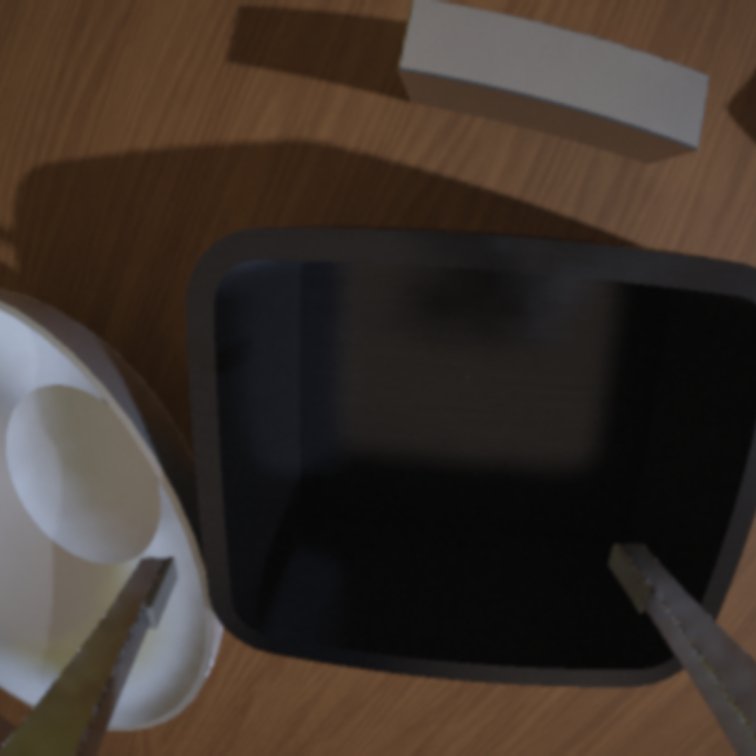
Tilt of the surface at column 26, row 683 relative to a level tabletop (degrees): 82 degrees
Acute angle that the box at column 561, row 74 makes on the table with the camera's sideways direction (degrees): 12 degrees
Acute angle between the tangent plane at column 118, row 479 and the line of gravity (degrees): 90 degrees
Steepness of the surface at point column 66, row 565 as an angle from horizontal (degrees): 30 degrees
